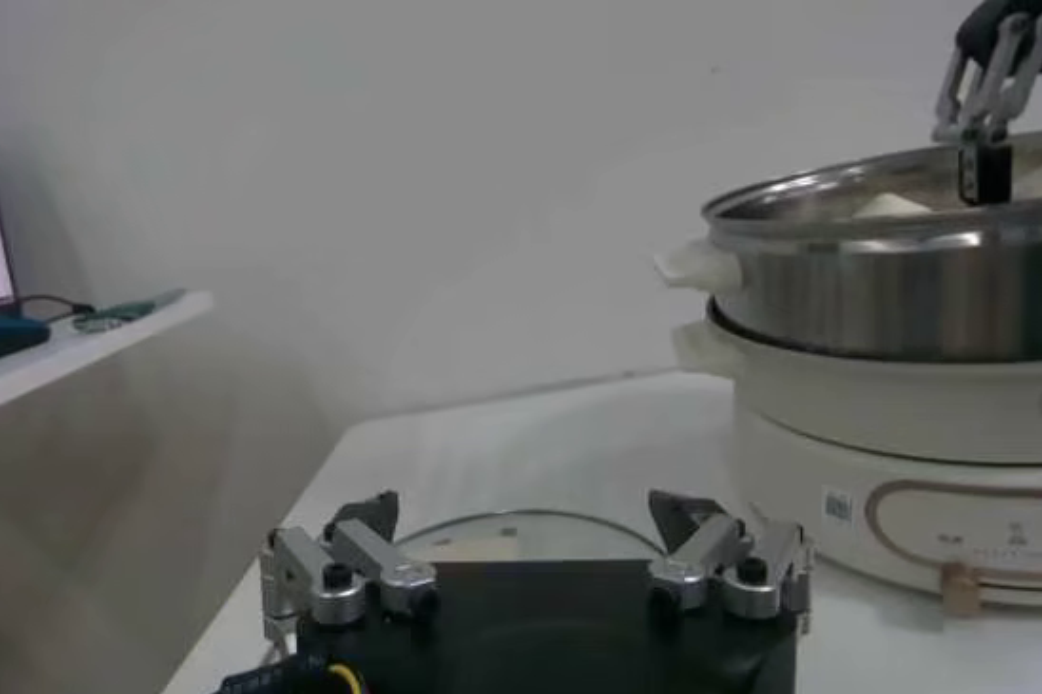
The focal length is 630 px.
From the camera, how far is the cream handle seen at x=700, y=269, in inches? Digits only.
15.4
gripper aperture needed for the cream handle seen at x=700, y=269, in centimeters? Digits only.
4.8
